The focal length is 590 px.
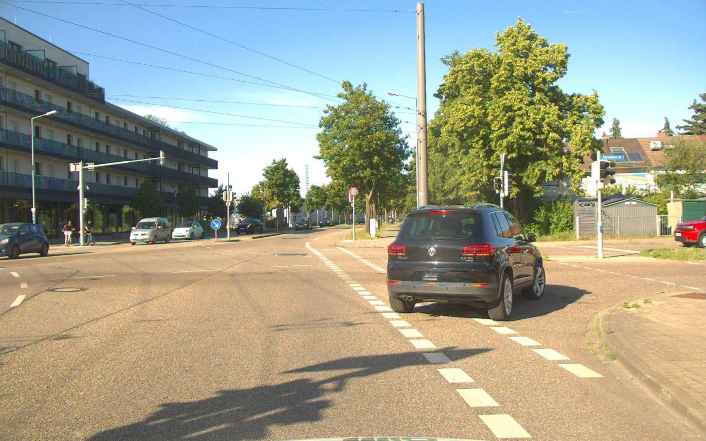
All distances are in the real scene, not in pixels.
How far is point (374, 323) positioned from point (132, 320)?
11.5 ft

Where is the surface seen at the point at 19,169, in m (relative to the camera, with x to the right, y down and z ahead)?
(-26.80, -3.55, 46.86)

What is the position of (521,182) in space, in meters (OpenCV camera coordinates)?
(9.60, -1.97, 35.11)

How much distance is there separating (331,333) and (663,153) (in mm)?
44463

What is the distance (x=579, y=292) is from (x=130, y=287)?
924cm

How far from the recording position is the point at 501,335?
754 centimetres

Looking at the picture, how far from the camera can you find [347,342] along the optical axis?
717 cm

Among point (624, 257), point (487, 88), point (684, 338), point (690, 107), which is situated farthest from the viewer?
point (690, 107)

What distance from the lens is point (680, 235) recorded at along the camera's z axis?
25.5m

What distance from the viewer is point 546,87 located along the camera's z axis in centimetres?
3444

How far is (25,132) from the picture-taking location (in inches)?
1877

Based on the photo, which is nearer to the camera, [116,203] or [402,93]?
[402,93]

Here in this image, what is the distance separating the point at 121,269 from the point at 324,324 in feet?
32.8

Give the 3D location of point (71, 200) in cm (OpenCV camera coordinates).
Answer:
(-2472, -136, 5115)

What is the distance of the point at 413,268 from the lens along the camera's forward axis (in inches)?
333

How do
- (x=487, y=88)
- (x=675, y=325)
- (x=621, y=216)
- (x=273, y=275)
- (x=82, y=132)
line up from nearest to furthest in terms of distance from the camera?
(x=675, y=325) < (x=273, y=275) < (x=621, y=216) < (x=487, y=88) < (x=82, y=132)

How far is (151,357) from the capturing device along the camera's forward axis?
642 centimetres

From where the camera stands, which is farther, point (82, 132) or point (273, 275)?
point (82, 132)

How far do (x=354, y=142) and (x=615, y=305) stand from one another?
1539 inches

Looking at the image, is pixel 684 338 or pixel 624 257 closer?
pixel 684 338

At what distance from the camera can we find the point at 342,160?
160ft

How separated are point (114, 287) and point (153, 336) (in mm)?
5769

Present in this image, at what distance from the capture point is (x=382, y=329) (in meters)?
8.03
